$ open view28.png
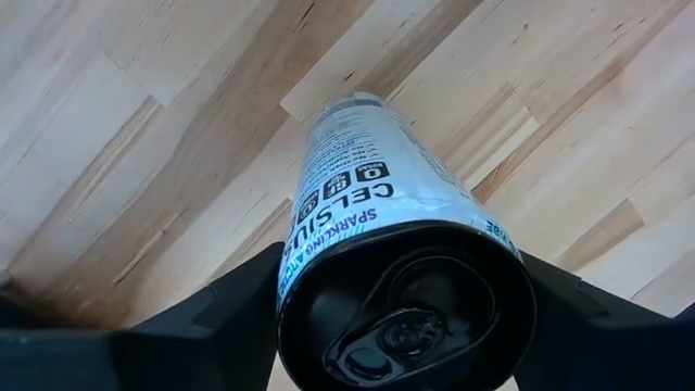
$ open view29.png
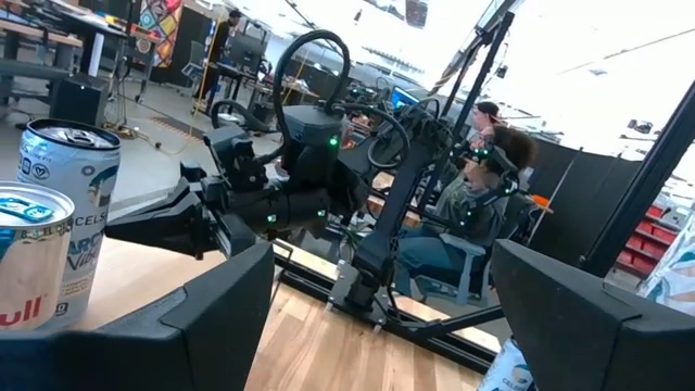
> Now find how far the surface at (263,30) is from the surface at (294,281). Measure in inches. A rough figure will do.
approx. 209 inches
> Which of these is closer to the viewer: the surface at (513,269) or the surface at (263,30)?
the surface at (513,269)
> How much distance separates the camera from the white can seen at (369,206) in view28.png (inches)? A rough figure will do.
approx. 3 inches
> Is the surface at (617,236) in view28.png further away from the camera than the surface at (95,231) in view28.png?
yes
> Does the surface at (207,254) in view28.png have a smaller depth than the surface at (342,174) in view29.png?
yes
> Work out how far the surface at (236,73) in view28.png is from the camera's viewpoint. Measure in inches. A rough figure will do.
approx. 8 inches
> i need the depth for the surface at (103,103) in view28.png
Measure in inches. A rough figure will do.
approx. 8 inches
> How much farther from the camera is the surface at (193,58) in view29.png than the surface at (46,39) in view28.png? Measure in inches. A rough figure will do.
206 inches
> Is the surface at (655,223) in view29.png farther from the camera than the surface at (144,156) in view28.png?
yes
